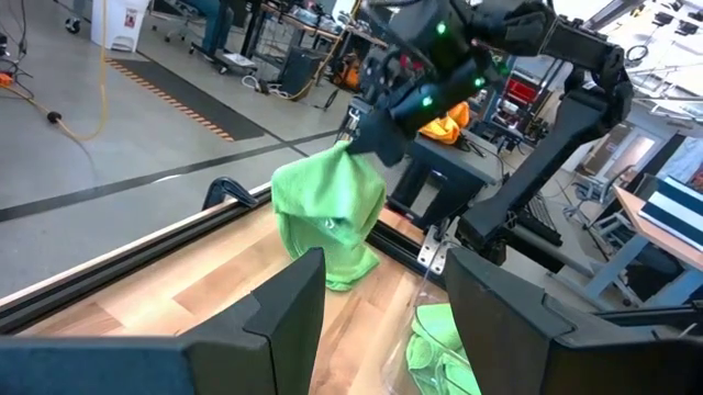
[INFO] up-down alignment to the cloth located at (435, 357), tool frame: Down: 23 centimetres.
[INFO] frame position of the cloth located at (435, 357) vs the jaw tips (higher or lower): Lower.
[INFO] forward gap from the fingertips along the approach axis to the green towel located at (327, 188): 35 centimetres.
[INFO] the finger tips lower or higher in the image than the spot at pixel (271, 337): Higher.
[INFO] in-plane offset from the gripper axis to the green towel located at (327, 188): Left: 5 centimetres, down: 9 centimetres.
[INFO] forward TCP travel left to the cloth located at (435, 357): 21 centimetres.
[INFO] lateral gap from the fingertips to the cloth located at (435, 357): Right: 8 centimetres.
